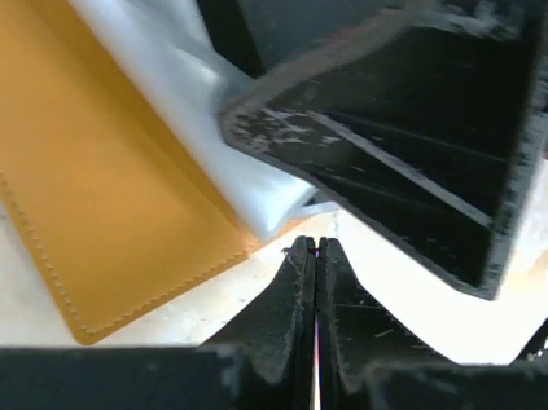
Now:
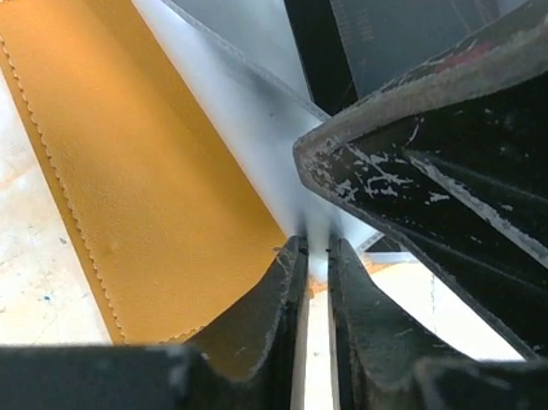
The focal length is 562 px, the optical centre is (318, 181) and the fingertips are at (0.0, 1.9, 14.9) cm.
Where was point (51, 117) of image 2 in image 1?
out of view
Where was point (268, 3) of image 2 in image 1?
[183, 0]
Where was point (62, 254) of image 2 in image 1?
[3, 229]
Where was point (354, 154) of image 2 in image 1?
[266, 113]
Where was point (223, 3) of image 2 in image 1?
out of view
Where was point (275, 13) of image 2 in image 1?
[189, 9]
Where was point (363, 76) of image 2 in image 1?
[270, 56]
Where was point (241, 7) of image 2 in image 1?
[162, 2]
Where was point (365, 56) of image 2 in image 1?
[271, 41]
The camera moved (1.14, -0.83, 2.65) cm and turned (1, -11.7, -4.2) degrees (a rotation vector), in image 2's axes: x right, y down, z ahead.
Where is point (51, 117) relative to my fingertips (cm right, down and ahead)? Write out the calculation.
In image 1: out of view, so can't triangulate
Depth: about 14.6 cm
Right of the camera = (x - centre x) * depth / focal length = (51 - 318) * 14.6 / 562 = -6.9 cm
Down from the camera = (y - centre y) * depth / focal length = (117 - 181) * 14.6 / 562 = -1.7 cm
Offset = (right, down, depth) - fingertips = (-6.9, -1.7, 14.6) - (0.0, 1.9, 14.9) = (-6.9, -3.6, -0.3) cm
Would closing now pinch that exact spot? no
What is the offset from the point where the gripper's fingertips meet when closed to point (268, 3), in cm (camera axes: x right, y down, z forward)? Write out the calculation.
In image 1: (183, 0)
Lens distortion: small
With the camera's turn undone = (183, 0) rotated by (-1, 11.7, 4.2) degrees = (313, 10)
Parallax in x = 313 - 268 = 45 px
Pixels from centre = 313 - 318 = -5 px
Depth = (focal length * move right - pixels from centre * move ahead) / parallax = (562 * 1.14 - (-5) * 2.65) / 45 = (640.68 - (-13.25)) / 45 = 653.93 / 45 = 14.5 cm
Right of the camera = (x - centre x) * depth / focal length = (268 - 318) * 14.5 / 562 = -1.3 cm
Down from the camera = (y - centre y) * depth / focal length = (3 - 181) * 14.5 / 562 = -4.6 cm
Offset = (right, down, depth) - fingertips = (-1.3, -4.6, 14.5) - (0.0, 1.9, 14.9) = (-1.3, -6.5, -0.4) cm
Would closing now pinch that exact spot? no
